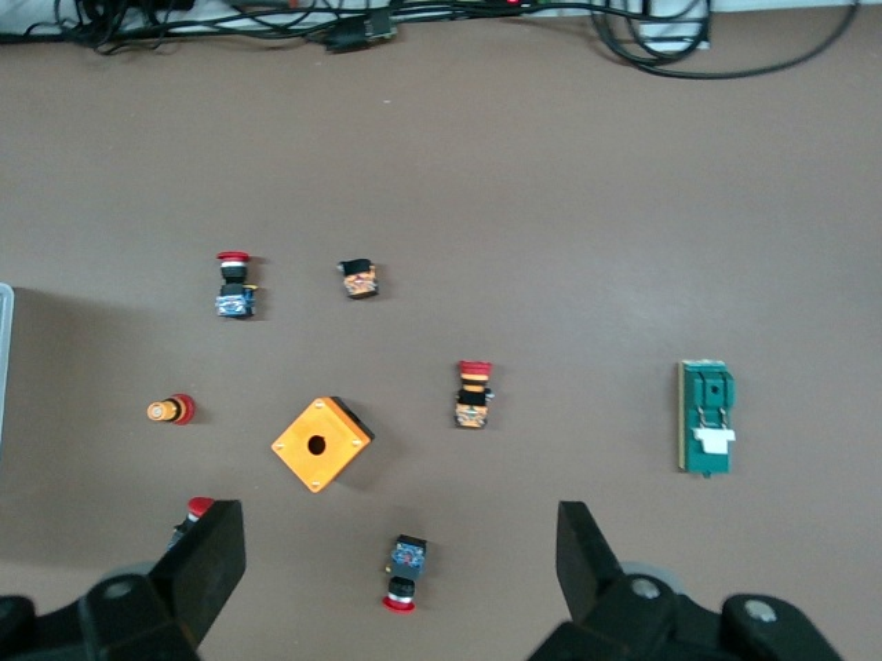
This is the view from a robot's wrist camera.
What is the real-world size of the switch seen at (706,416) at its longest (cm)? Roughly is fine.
12
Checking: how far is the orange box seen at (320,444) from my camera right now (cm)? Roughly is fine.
59
